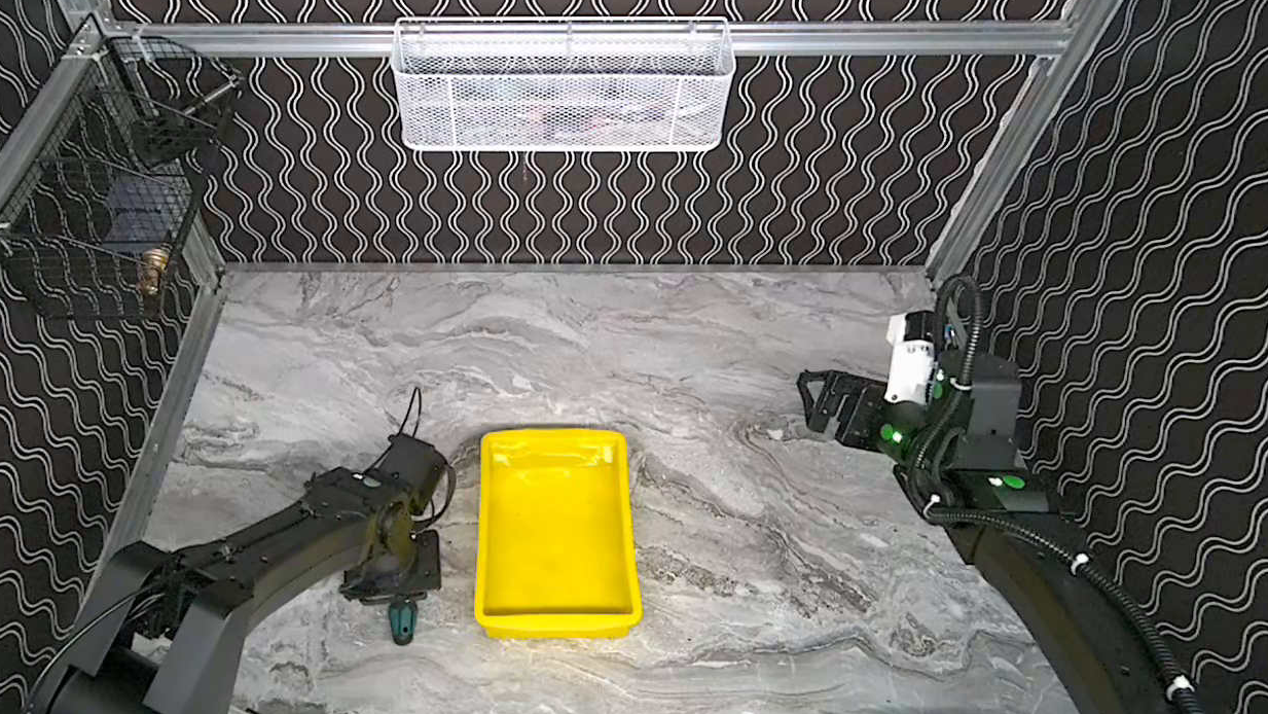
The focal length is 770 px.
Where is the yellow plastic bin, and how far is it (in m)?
(558, 545), 0.927 m
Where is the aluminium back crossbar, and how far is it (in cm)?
(123, 41), 93.1 cm
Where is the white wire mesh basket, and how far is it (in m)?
(504, 85), 0.614 m
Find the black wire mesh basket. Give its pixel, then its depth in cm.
(109, 201), 92.5 cm
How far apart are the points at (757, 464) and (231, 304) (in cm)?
81.7
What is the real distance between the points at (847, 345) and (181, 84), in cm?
100.7
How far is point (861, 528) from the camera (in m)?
0.95
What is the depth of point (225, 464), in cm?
101.3
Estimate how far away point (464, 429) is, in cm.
104.2
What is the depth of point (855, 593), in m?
0.90
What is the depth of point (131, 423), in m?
1.05
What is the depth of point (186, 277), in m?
1.23
